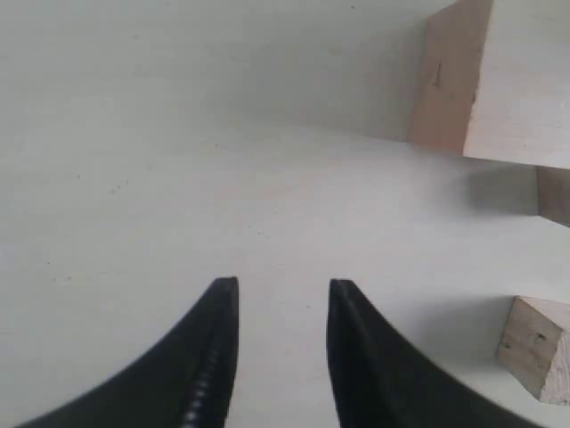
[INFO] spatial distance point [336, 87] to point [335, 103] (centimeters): 1.0
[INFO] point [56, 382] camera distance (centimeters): 31.1
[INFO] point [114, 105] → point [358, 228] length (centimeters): 17.6
